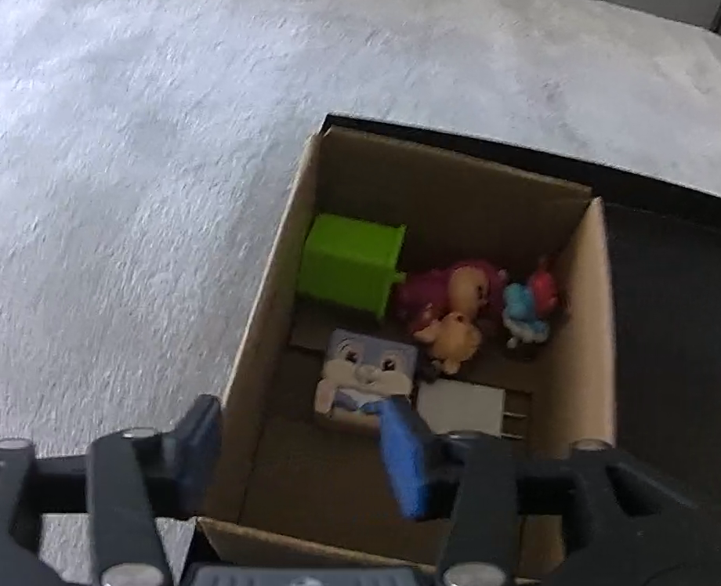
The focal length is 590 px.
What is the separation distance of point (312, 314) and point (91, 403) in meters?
0.13

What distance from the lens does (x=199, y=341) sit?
11.98 inches

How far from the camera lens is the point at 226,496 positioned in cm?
21.9

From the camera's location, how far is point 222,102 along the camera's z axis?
432 millimetres

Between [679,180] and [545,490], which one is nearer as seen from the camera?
[545,490]

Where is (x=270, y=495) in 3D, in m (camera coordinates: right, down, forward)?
(-0.039, 0.093, 0.254)

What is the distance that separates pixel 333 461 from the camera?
26.6 centimetres

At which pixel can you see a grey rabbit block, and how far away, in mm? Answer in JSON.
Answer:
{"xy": [367, 374], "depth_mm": 255}

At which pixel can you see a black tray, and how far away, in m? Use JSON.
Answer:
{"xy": [704, 327], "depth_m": 0.339}

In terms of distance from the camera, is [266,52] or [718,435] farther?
[266,52]

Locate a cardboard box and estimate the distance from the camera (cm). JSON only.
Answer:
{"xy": [265, 295], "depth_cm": 21.9}

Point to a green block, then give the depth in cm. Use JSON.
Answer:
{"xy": [351, 264], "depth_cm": 27.7}

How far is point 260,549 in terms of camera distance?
0.18 m

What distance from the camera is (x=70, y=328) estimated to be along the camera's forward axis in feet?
0.98

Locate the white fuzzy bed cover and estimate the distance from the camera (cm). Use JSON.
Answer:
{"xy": [38, 154], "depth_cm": 38.0}

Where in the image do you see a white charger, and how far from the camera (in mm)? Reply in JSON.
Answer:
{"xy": [461, 409], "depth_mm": 271}

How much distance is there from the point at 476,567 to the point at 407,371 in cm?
19.5

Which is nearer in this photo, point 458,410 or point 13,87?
point 458,410

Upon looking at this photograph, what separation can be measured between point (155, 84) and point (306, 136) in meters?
0.15

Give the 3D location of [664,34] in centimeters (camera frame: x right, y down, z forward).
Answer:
(37.0, -29.8, 57.6)

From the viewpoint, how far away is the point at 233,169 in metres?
0.38

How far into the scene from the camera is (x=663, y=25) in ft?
1.94

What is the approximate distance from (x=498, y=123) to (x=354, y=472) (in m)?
0.31
